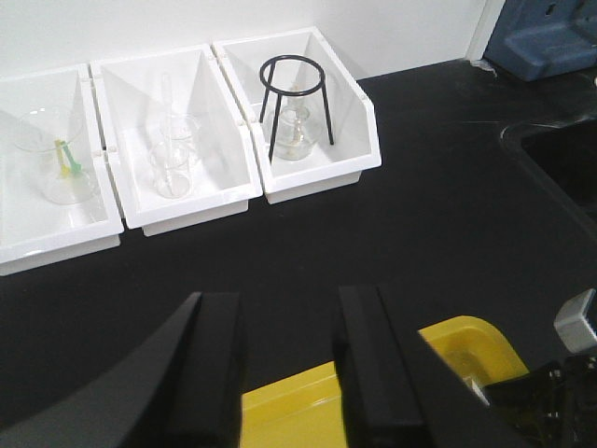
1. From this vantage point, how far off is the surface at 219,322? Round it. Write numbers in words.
Ten centimetres
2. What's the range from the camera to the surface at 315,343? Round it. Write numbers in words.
Forty-eight centimetres
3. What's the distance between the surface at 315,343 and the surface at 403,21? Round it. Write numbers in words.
Fifty-two centimetres
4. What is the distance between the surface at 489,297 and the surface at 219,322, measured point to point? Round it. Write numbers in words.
Fifty centimetres
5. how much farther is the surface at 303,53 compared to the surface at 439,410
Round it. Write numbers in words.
Sixty centimetres
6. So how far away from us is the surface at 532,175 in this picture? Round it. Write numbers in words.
Sixty-six centimetres
